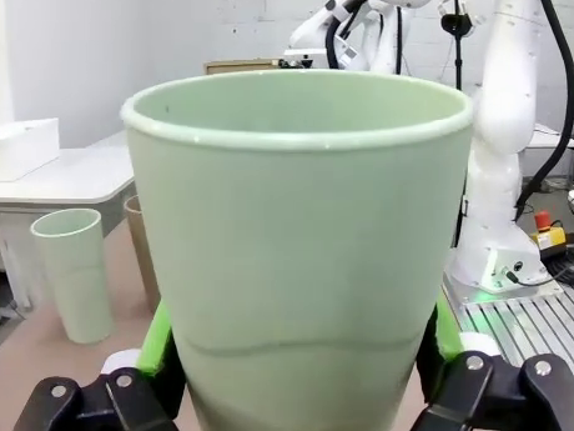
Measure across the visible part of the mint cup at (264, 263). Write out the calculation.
Real size ≈ 6.0 cm
Endpoints: (155, 268), (445, 255)
Size in pixels = √((445 - 155)² + (268 - 255)²) = 290 px
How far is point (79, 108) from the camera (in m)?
2.451
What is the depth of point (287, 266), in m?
0.074
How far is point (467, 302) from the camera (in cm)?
80.1
